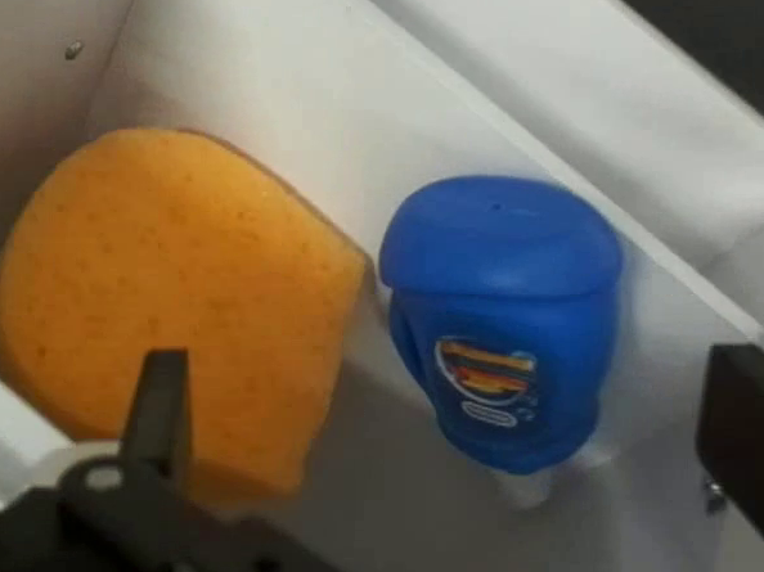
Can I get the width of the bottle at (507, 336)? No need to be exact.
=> Approx. 69 millimeters
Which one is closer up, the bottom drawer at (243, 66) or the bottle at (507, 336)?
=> The bottle
